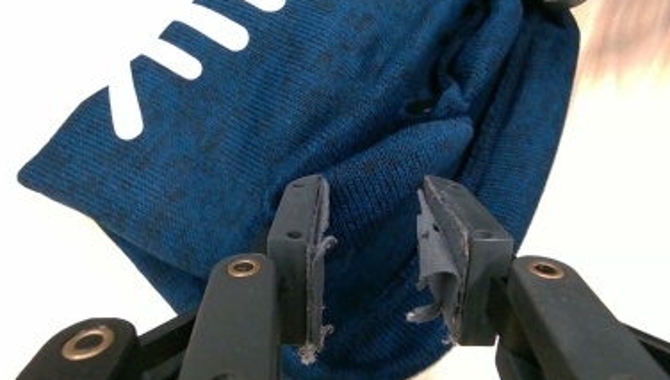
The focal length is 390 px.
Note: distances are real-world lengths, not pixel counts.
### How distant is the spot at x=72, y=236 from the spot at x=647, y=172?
10.0 in.

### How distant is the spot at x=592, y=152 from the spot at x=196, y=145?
6.8 in.

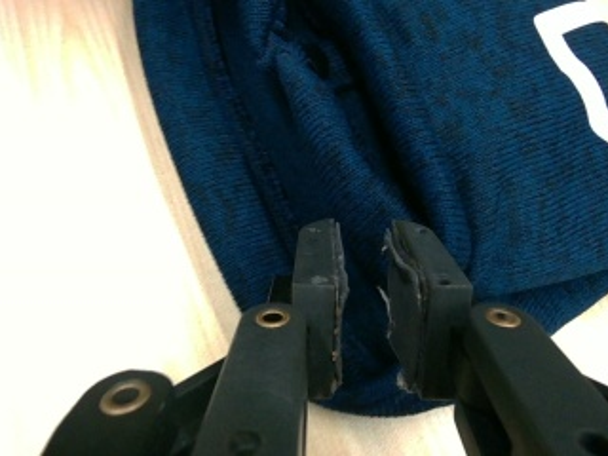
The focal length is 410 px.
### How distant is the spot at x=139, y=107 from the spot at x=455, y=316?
5.6 in.

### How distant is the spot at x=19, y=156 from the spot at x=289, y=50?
4.0 in.

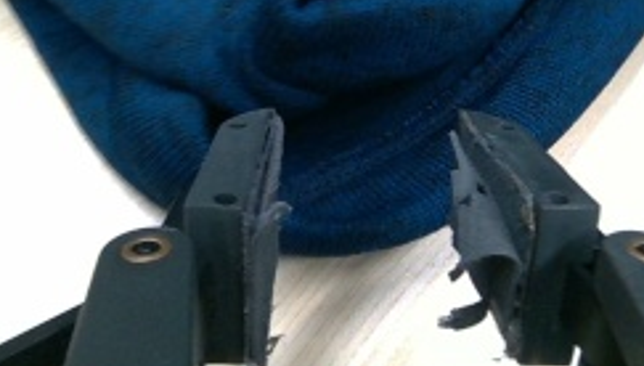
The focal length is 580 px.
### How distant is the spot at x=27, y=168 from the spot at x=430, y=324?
4.3 in.

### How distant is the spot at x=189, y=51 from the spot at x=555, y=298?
3.7 in.

